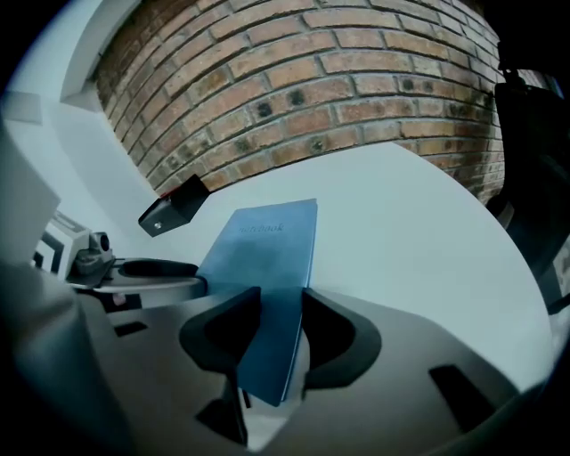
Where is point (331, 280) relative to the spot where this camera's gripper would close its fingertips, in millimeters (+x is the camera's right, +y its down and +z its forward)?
(50, -4, 4)

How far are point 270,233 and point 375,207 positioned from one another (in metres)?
0.13

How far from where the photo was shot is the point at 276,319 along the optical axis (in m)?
0.10

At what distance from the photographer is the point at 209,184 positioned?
1.276ft

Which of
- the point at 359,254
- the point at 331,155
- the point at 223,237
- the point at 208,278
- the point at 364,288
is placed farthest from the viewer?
the point at 331,155

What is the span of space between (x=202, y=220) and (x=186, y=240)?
0.201 feet

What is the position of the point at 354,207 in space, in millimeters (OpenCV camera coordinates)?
(91, -21, 159)

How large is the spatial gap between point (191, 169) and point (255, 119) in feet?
0.80

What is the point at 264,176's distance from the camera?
334mm

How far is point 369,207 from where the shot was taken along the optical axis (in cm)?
15.0

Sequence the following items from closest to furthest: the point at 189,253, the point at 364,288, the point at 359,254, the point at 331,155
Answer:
the point at 364,288
the point at 359,254
the point at 189,253
the point at 331,155

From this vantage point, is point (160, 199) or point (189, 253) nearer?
point (189, 253)

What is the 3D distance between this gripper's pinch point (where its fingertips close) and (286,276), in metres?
0.01

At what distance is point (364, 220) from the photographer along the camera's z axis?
5.54 inches

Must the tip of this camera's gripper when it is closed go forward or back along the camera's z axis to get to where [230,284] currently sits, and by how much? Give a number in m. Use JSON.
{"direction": "forward", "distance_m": 0.021}

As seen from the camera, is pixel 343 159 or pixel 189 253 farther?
pixel 343 159

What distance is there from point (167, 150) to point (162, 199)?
0.18 metres

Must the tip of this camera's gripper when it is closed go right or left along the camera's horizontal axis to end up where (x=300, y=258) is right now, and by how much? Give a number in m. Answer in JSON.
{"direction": "right", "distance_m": 0.023}

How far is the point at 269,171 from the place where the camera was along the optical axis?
34.9 centimetres

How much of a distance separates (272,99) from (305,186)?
0.716ft

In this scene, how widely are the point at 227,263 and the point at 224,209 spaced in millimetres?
174

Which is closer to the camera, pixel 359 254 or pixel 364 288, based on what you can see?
pixel 364 288

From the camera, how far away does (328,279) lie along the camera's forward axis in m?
0.11

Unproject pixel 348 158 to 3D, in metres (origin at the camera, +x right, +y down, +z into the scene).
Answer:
(0.141, -0.142, 0.258)

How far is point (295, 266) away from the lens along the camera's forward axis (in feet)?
0.39

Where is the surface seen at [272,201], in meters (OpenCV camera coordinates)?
(-0.019, -0.040, 0.234)

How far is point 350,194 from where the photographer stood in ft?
0.59
